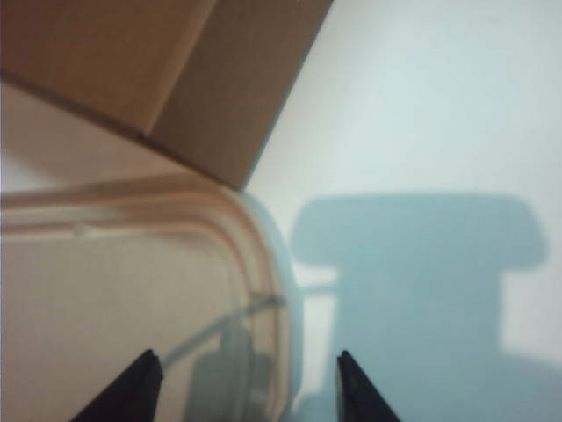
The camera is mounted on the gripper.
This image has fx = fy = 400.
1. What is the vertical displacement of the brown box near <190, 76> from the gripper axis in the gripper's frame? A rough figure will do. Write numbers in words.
up: two inches
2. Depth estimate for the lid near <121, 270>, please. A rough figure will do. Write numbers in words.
seven inches
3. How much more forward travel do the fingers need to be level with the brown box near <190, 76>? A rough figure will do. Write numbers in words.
two inches
